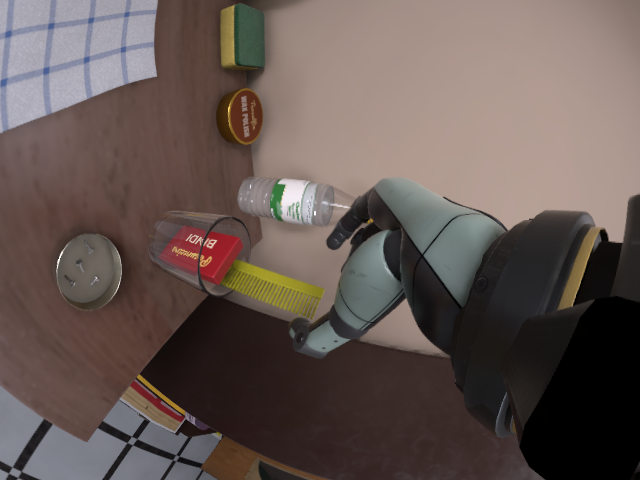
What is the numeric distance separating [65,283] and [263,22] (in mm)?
397

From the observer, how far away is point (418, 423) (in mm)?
325

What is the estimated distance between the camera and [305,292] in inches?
9.05

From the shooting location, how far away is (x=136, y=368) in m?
0.20

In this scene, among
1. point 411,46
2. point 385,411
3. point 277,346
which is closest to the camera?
point 411,46

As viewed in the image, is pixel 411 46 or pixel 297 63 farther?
pixel 297 63

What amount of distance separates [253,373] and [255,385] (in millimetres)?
28

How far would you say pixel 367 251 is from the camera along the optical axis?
0.09 m

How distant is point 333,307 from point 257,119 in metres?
0.31

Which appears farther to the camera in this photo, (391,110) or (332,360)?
(332,360)

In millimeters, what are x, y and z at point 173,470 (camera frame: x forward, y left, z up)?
(1014, 1152, -1813)

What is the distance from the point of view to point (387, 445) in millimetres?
297

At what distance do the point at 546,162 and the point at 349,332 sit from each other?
357mm

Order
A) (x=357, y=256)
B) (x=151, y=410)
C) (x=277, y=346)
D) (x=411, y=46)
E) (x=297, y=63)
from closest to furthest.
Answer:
(x=357, y=256) → (x=411, y=46) → (x=297, y=63) → (x=277, y=346) → (x=151, y=410)

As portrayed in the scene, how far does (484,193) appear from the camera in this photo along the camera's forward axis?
284mm

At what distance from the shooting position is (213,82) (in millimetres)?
244

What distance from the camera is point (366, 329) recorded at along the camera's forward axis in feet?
0.35

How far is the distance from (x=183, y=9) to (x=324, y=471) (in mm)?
665

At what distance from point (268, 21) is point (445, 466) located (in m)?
0.77

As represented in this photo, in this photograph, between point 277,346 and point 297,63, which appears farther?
point 277,346

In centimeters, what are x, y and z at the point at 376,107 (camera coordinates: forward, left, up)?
(28.0, -7.5, 17.5)

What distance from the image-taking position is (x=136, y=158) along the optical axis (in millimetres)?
180

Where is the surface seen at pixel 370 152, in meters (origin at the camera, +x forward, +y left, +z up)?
(0.317, -0.070, 0.122)
